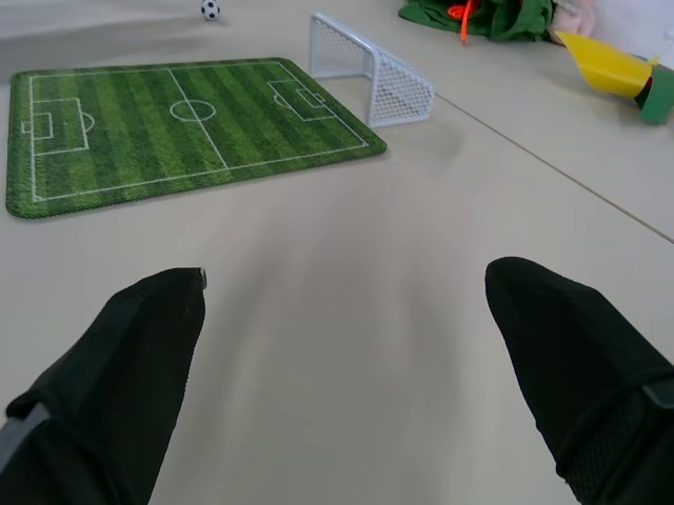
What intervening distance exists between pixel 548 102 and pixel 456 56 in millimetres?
137

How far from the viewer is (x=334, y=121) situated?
0.319 metres

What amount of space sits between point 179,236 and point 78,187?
0.070m

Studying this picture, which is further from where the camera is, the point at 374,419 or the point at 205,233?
the point at 205,233

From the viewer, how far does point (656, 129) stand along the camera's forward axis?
379mm

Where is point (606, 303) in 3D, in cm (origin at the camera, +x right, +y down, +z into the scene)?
(4.7, 0.9, 7.0)

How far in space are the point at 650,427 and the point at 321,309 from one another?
134 mm

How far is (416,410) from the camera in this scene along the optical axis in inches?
5.92

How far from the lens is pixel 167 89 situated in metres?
0.329

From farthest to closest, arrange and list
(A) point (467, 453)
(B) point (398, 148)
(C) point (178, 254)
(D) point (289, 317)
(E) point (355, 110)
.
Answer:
(E) point (355, 110), (B) point (398, 148), (C) point (178, 254), (D) point (289, 317), (A) point (467, 453)

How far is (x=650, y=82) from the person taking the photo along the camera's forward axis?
39.3 centimetres

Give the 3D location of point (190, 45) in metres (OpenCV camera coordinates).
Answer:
(-0.141, -0.206, 0.415)

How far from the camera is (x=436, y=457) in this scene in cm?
13.8

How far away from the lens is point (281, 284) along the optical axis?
0.190 m

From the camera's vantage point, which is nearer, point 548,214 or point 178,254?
point 178,254

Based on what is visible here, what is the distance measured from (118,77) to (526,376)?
0.371 metres

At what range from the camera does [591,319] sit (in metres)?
0.067

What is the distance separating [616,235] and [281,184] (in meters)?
0.204

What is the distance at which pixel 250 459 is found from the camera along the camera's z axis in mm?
132

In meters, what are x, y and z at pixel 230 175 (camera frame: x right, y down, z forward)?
(-0.060, -0.045, 0.250)

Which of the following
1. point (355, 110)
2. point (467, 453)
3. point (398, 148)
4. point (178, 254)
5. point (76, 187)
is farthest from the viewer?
point (355, 110)

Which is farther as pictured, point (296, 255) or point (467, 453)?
point (296, 255)

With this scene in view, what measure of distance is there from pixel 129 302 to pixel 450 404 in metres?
0.123
